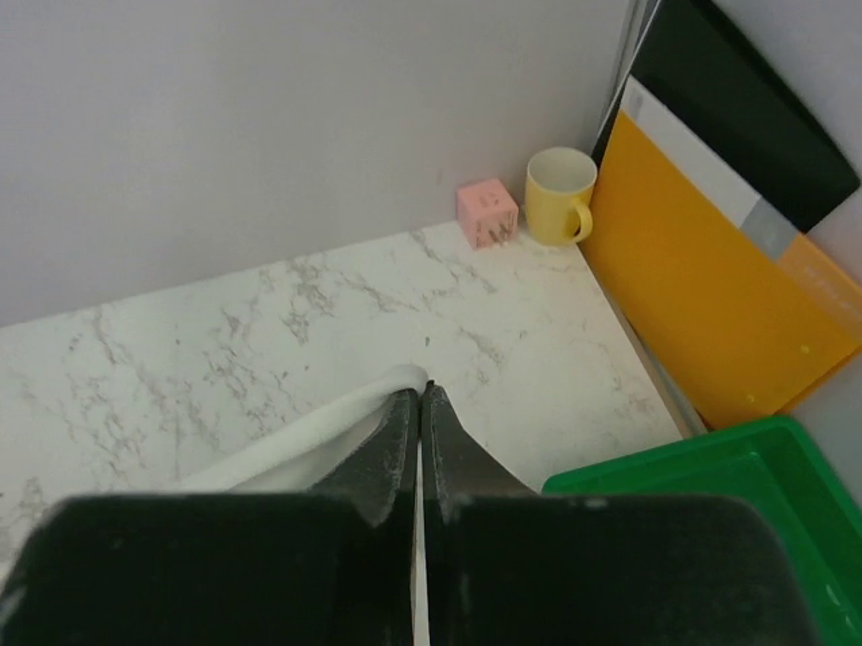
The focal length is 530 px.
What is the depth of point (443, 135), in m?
0.603
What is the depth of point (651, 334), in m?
0.599
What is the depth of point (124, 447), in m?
0.565
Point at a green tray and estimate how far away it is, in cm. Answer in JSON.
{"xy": [768, 463], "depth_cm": 50.5}
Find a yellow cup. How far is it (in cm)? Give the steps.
Location: (560, 174)
Edge pixels: (555, 245), (564, 149)
Apparent span = sqrt((564 - 555)**2 + (245 - 149)**2) = 96 px
Real span ~ 11.7 cm
Depth = focal length * real span / apparent span = 530 * 11.7 / 96 = 64.6 cm
